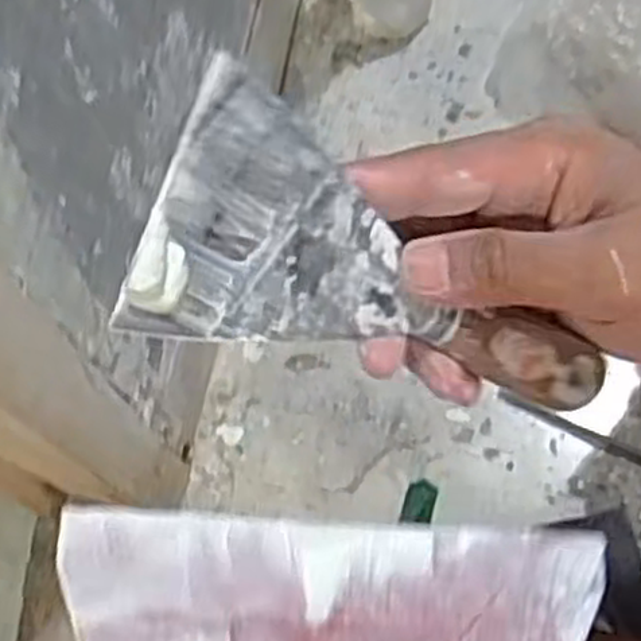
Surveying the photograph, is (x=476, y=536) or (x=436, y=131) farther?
(x=436, y=131)

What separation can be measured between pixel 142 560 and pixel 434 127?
1.361ft

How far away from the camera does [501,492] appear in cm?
55.7

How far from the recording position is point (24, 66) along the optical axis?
325 mm

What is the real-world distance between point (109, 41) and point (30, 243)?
8.9 cm

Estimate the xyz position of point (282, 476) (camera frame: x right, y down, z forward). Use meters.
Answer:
(-0.022, 0.091, 0.575)

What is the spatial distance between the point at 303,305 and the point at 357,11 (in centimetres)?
43.2

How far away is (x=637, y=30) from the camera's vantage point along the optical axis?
0.605 metres

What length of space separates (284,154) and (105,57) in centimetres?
13.8

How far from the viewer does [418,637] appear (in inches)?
11.98

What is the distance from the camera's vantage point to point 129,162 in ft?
1.366

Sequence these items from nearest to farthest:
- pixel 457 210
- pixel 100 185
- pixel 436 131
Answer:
pixel 457 210 → pixel 100 185 → pixel 436 131

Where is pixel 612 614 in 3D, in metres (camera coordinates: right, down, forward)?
(0.157, 0.158, 0.513)

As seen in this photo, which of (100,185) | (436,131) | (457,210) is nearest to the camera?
(457,210)

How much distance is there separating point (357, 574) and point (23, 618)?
275 millimetres

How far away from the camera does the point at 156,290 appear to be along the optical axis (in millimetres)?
260

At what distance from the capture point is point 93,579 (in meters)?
0.309

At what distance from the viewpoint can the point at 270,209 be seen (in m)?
0.275

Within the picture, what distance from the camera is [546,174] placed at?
292mm

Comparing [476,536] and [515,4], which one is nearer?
[476,536]

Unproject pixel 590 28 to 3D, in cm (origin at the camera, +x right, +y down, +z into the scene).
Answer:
(16.0, -17.0, 60.7)

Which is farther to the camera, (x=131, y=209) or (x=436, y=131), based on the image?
(x=436, y=131)

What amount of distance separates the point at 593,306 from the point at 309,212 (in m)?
0.085
